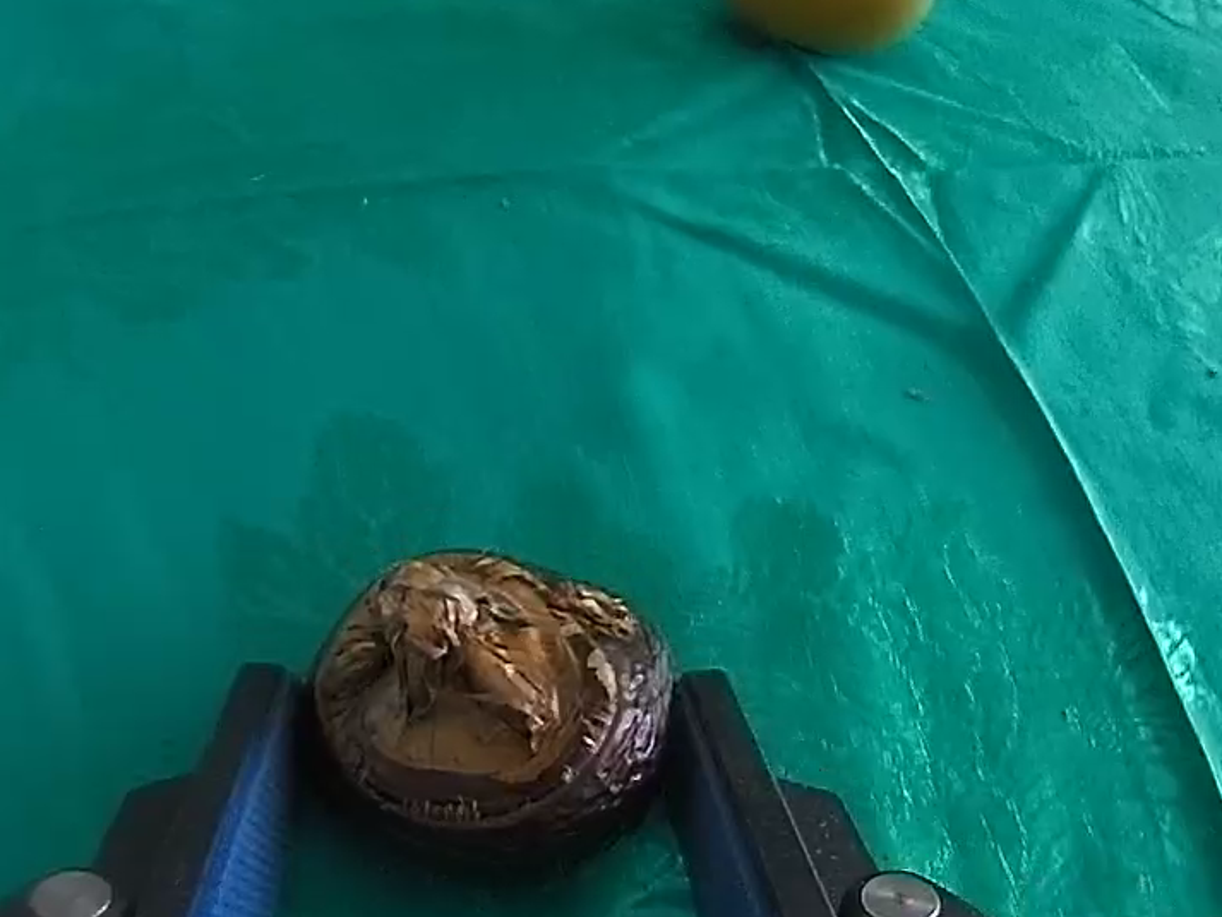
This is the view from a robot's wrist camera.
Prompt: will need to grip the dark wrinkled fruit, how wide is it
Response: 3.8 centimetres.

